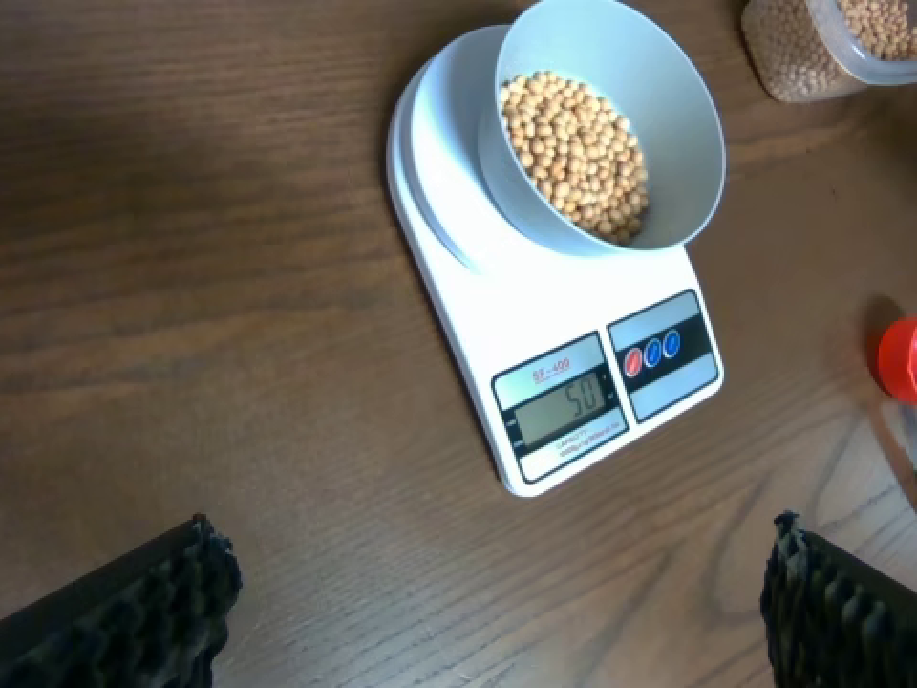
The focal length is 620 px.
[request] Under 3 inches from my fingertips to the scale @ (465, 325)? (Y/N)
[reply] N
[request] Is the bowl @ (673, 115) to the gripper's left or to its right?
[reply] I'd say right.
